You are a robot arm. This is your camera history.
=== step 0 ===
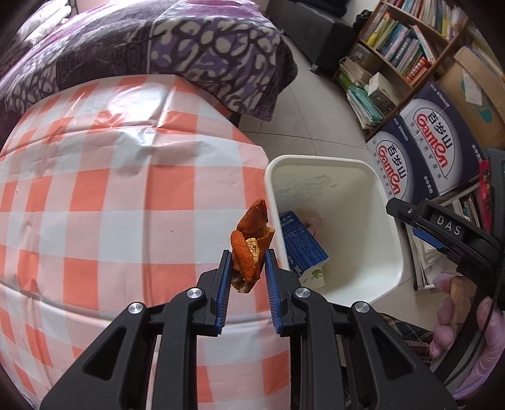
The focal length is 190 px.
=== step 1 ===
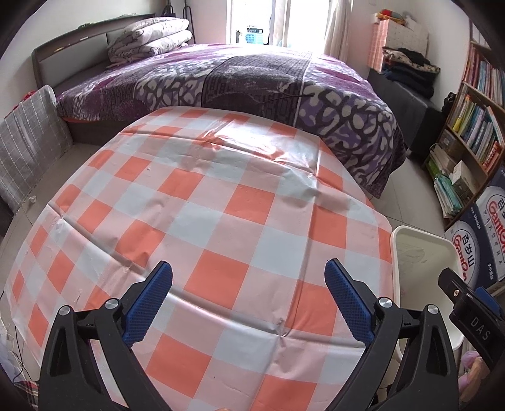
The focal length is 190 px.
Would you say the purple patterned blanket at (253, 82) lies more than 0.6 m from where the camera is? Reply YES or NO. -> NO.
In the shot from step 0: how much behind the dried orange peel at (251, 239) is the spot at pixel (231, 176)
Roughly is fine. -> About 0.11 m.
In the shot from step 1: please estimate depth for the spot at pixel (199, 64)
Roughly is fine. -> About 0.50 m.
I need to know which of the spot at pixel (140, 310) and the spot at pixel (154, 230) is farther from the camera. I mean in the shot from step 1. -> The spot at pixel (154, 230).
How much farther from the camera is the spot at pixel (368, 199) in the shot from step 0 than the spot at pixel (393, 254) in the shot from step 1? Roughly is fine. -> 0.09 m.
